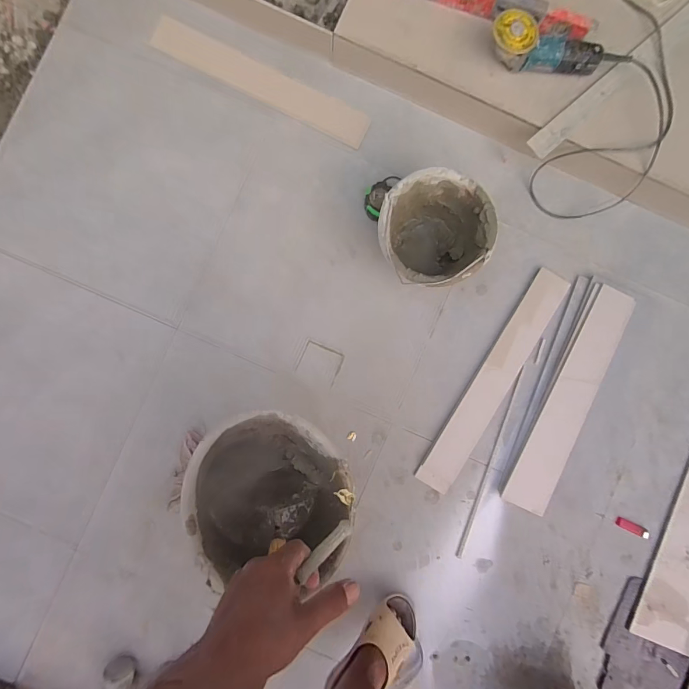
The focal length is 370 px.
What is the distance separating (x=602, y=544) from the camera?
95.8cm

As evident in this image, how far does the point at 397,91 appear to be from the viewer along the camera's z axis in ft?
3.199

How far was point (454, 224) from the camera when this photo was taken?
92.4 centimetres

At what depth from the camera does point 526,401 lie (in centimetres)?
94.2

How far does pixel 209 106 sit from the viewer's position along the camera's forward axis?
91.2 centimetres

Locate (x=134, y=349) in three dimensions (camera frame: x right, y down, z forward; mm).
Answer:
(-519, 12, 912)

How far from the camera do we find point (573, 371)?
36.47 inches

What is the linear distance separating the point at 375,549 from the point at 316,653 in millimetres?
326

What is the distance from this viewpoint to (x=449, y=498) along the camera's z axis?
94.2 cm

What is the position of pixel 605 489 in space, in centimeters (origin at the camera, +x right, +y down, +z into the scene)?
(68.0, 37.7, 95.8)

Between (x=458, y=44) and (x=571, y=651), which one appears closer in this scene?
(x=458, y=44)

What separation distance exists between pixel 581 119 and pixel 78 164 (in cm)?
122.0

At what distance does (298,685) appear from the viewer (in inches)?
36.82

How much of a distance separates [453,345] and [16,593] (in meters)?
1.249

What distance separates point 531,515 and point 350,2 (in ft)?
4.307

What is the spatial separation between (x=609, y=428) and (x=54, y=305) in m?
1.419

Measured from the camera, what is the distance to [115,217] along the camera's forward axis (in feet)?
3.053

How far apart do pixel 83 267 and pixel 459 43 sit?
1057mm

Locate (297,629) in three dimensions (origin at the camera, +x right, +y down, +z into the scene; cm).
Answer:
(-3.7, 22.7, 29.3)
